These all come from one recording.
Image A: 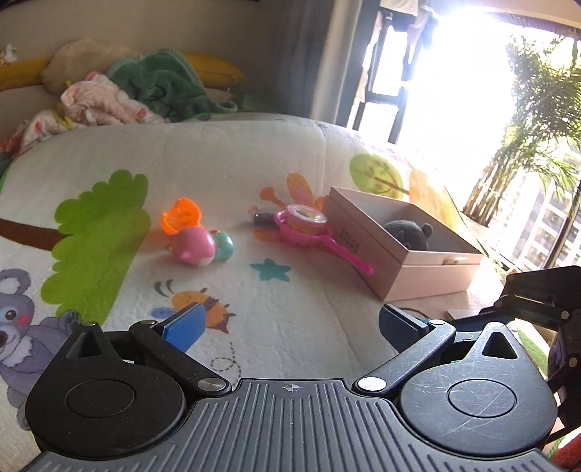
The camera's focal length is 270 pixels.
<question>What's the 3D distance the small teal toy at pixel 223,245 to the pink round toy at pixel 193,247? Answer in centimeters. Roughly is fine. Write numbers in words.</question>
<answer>four centimetres</answer>
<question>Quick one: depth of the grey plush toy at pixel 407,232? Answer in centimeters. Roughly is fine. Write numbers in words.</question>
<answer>thirty-four centimetres</answer>
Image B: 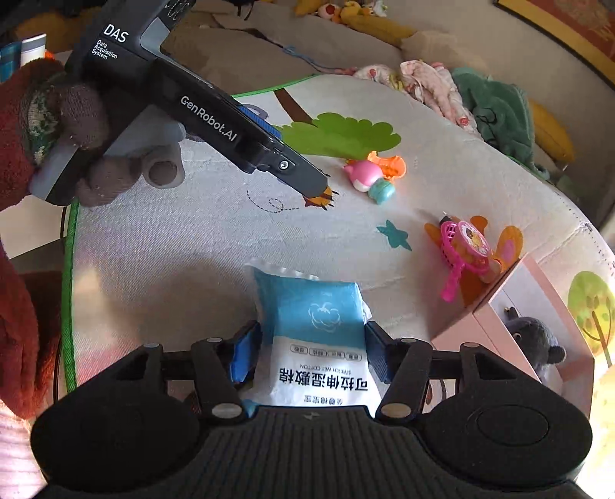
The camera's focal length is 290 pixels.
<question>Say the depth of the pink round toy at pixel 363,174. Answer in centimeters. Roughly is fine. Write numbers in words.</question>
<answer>thirty-three centimetres</answer>
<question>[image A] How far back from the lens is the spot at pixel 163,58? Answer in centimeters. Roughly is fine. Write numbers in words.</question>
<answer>seventy-three centimetres</answer>
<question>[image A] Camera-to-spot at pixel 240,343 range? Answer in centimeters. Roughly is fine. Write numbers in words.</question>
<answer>twenty centimetres</answer>
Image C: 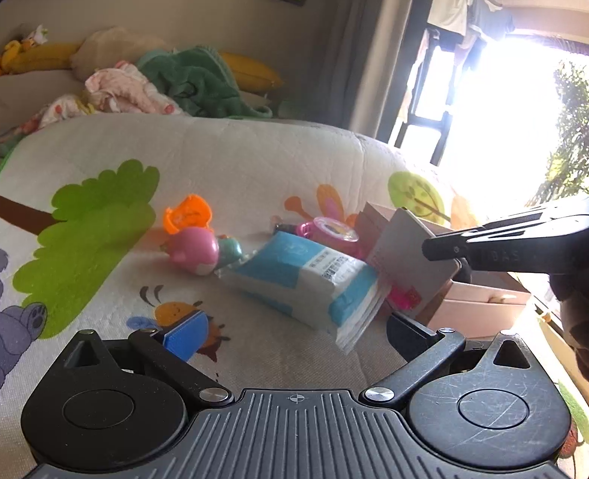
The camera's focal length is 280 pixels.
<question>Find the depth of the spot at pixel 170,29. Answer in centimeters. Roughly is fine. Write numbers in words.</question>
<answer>eighty-seven centimetres</answer>
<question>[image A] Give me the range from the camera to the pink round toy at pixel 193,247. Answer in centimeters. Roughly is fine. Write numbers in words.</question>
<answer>twenty-five centimetres</answer>
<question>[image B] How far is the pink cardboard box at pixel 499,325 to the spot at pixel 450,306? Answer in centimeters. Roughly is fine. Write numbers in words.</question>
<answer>ten centimetres</answer>
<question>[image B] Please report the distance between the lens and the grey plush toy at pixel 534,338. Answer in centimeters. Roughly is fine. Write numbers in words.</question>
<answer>twenty centimetres</answer>
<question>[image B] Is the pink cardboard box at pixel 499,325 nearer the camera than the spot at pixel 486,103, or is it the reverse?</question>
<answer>the pink cardboard box at pixel 499,325</answer>
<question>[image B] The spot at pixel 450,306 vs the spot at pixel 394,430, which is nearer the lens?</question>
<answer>the spot at pixel 394,430</answer>
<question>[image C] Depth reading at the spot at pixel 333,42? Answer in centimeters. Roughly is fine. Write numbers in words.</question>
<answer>eighty-six centimetres</answer>
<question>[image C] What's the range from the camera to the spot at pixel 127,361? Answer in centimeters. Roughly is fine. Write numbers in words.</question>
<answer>eight centimetres</answer>
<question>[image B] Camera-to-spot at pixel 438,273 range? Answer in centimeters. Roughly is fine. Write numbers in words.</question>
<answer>thirty-one centimetres</answer>
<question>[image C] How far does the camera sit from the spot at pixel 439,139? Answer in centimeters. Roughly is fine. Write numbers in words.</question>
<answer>two hundred forty-nine centimetres</answer>
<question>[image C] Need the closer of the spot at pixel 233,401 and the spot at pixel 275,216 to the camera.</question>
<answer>the spot at pixel 233,401</answer>
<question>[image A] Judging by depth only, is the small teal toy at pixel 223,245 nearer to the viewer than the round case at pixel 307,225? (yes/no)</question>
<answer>yes</answer>
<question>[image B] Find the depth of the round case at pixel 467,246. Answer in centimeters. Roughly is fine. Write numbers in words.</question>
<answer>twenty-nine centimetres</answer>
